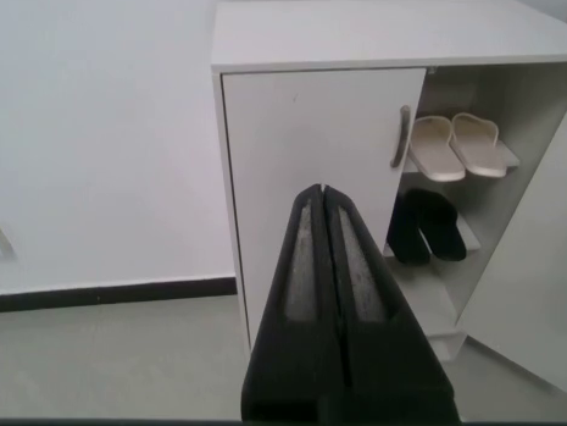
Depth estimate for point (549, 407), please.
A) 1.034m B) 0.494m
A) 1.034m
Depth estimate for point (460, 46), please.
A) 0.524m B) 0.272m
A) 0.524m
Depth estimate for point (100, 231), please.
A) 1.034m B) 0.506m C) 2.112m
A) 1.034m
Depth estimate for point (267, 164), please.
A) 1.005m B) 0.578m
B) 0.578m
